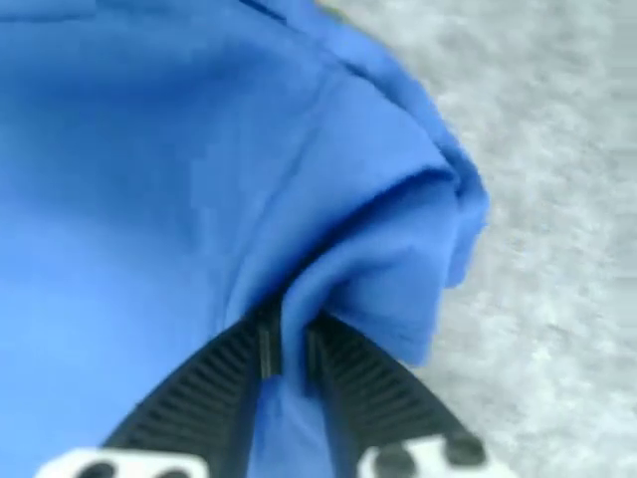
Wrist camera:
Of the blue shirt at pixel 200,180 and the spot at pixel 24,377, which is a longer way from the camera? the spot at pixel 24,377
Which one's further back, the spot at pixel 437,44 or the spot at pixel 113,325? the spot at pixel 113,325
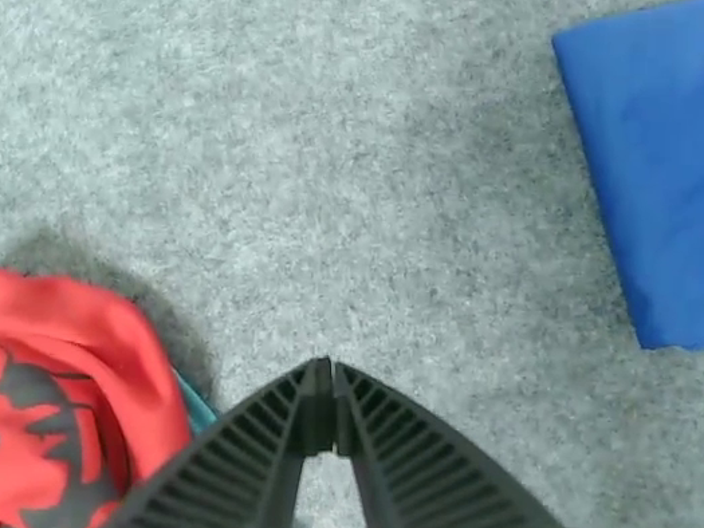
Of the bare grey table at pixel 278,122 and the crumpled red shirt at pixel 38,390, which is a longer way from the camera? the bare grey table
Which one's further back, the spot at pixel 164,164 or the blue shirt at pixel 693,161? the spot at pixel 164,164
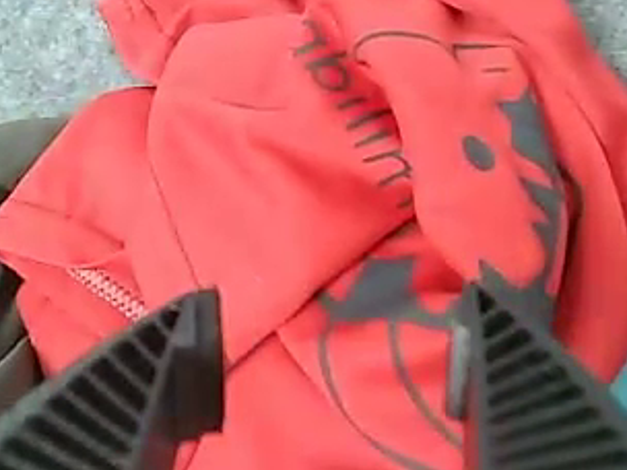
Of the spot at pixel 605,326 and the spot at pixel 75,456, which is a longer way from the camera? the spot at pixel 605,326
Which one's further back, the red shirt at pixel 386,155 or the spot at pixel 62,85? the spot at pixel 62,85
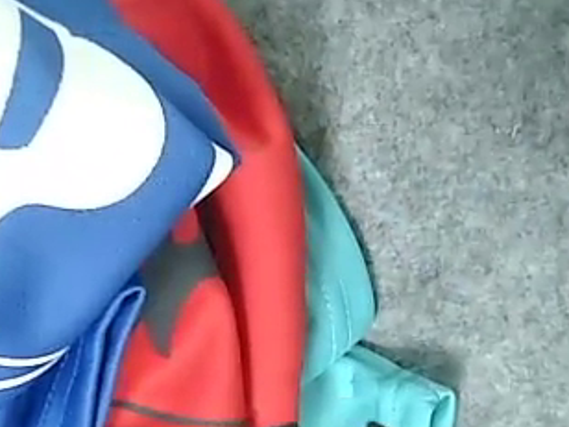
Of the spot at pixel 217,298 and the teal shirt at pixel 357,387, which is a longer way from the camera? the teal shirt at pixel 357,387
